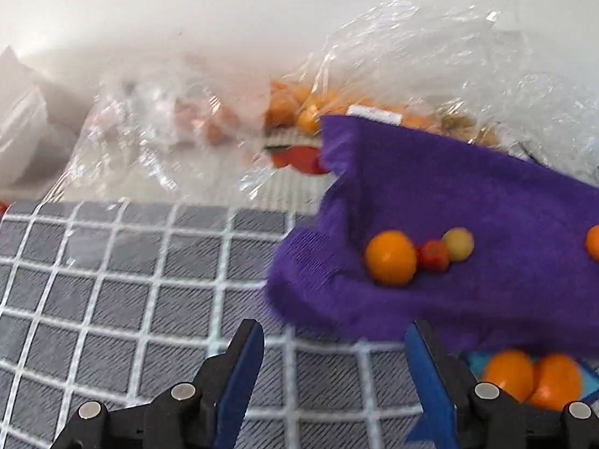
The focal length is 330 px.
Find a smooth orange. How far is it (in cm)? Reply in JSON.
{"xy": [509, 371], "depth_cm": 15.2}
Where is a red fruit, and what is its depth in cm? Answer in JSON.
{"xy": [434, 258], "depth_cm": 20.9}
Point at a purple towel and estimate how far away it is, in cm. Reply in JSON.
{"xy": [530, 287], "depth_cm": 22.2}
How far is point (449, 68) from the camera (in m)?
0.344
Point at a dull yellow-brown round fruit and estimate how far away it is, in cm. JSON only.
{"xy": [458, 241], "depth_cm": 21.9}
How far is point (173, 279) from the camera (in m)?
0.188
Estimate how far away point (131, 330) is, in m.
0.160
